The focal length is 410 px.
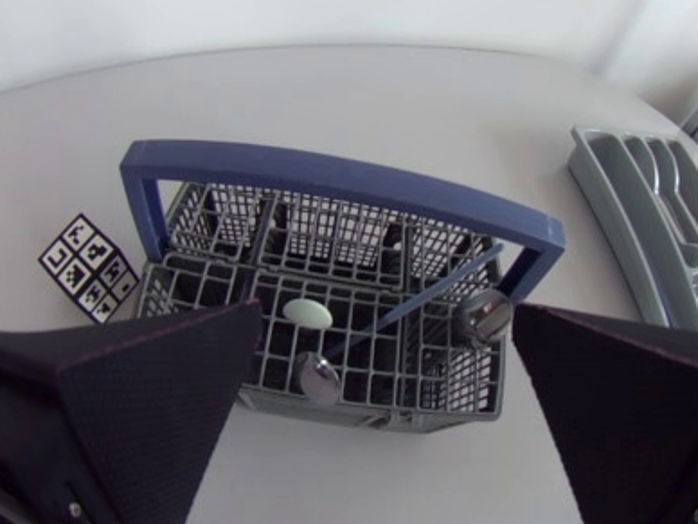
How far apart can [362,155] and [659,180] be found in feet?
1.58

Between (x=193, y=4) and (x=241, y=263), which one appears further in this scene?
(x=193, y=4)

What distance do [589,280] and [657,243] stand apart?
130mm

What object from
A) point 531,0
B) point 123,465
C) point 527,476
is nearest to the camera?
point 123,465

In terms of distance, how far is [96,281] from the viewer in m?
0.28

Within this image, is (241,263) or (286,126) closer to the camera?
(241,263)

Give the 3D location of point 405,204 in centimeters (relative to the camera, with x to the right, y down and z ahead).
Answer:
(2.2, -2.2, 15.7)

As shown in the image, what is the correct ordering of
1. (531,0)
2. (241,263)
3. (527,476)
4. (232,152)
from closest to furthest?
(232,152) < (241,263) < (527,476) < (531,0)

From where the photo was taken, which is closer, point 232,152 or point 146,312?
point 232,152

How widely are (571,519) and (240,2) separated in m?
0.72

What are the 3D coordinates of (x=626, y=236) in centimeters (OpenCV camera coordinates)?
(32.1, -2.1, 39.4)

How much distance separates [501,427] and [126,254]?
14.95 inches

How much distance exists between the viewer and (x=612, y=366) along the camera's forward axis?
61mm

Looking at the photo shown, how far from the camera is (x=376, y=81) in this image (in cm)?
52.5

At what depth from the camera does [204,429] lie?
79 mm

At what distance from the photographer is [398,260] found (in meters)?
0.26

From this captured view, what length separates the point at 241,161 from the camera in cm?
15.6

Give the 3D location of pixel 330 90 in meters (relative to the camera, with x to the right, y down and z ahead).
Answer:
(-0.028, -0.223, 0.502)

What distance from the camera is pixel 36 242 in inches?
13.42

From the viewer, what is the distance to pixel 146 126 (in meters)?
0.43

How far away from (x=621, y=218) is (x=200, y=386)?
0.48 m

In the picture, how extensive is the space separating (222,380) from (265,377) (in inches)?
5.18

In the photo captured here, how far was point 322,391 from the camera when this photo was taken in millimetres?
199
